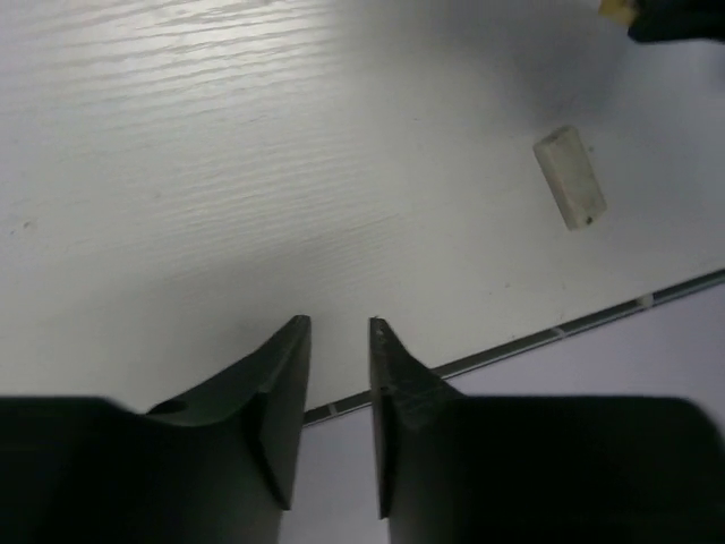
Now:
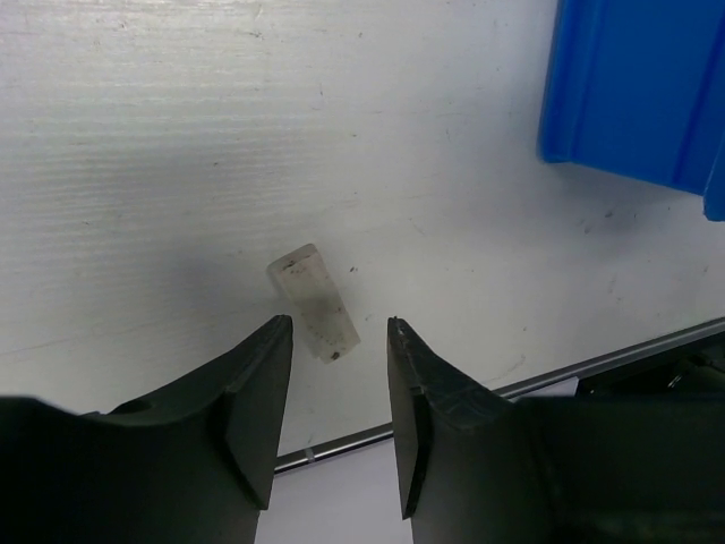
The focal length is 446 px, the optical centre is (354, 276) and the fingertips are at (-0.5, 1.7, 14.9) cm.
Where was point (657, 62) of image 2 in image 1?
out of view
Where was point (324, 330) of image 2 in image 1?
[580, 196]
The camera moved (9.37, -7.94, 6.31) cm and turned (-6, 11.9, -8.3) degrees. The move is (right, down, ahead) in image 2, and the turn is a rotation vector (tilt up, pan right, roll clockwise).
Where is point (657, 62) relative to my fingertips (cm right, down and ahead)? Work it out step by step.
In image 1: out of view, so can't triangulate
Depth by eye ≈ 15.6 cm
Right of the camera ≈ 10.8 cm
Down from the camera ≈ -7.6 cm
From the fingertips = (right, down, depth) − fingertips = (10.8, -7.6, 15.6) − (-0.5, 1.7, 14.9) = (11.3, -9.3, 0.7) cm
Is that point where the fingertips would close? no
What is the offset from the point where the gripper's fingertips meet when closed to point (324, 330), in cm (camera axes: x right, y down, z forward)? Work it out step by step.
In image 1: (580, 196)
Lens distortion: small
Corrected for the turn = (580, 196) rotated by (6, -11.9, 8.3) degrees = (488, 181)
Disparity in x = 488 − 324 = 164 px
Pixels from centre = 488 − 354 = 134 px
Depth = (focal length × move right − pixels from centre × move ahead) / disparity = (446 × 9.37 − 134 × 6.31) / 164 = (4179.02 − 845.54) / 164 = 3333.48 / 164 = 20.3 cm
Right of the camera = (x − centre x) × depth / focal length = (324 − 354) × 20.3 / 446 = -1.4 cm
Down from the camera = (y − centre y) × depth / focal length = (330 − 276) × 20.3 / 446 = 2.5 cm
From the fingertips = (right, down, depth) − fingertips = (-1.4, 2.5, 20.3) − (-0.5, 1.7, 14.9) = (-0.9, 0.8, 5.4) cm
Is that point where the fingertips would close? no
